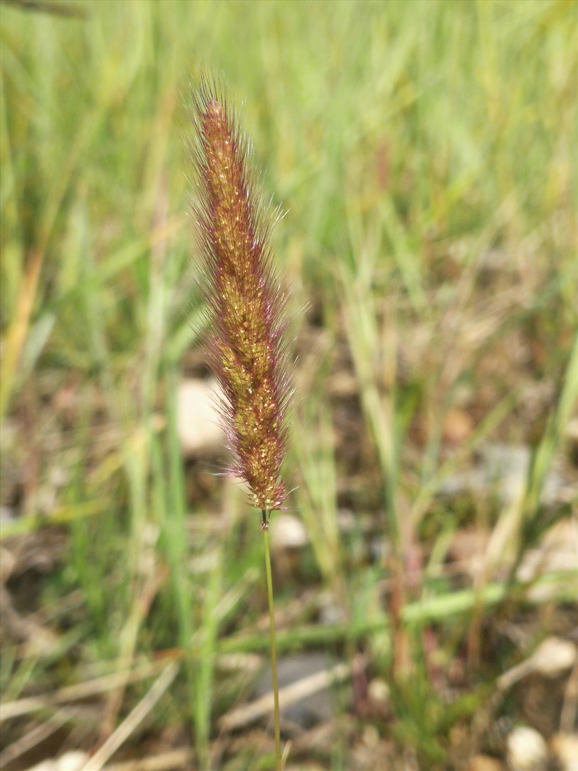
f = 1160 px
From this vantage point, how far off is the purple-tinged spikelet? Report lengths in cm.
17.6 cm
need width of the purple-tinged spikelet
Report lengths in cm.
1.1 cm
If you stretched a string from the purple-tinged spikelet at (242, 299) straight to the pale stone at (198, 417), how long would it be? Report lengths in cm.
15.5 cm
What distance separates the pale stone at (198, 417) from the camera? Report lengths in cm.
32.8 cm
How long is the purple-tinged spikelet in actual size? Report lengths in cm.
6.6 cm
